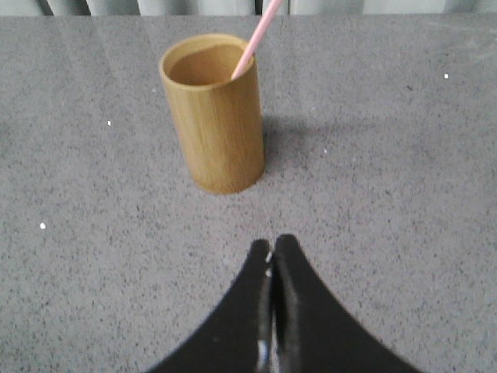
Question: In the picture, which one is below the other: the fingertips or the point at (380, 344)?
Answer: In the picture, the point at (380, 344) is below the fingertips.

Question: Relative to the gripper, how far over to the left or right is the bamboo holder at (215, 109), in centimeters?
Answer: Probably 5.0 centimeters to the left.

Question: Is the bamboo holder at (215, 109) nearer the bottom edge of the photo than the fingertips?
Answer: No.

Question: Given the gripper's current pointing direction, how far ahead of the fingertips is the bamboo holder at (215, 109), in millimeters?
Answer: I'd say 238 millimeters.

